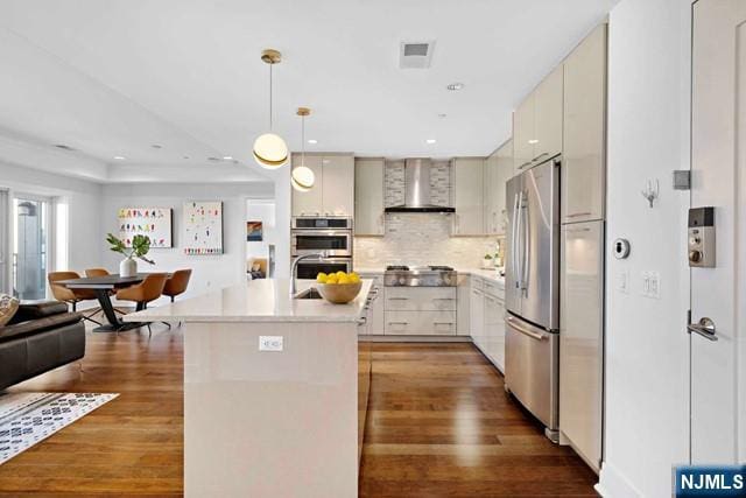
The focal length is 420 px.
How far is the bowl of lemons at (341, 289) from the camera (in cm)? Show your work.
Edges: (316, 287), (361, 287)
True size ≈ 23.8 cm
Apparent size = 361 − 316 = 45 px
Depth = focal length × true size / apparent size = 420 × 23.8 / 45 = 222.1 cm
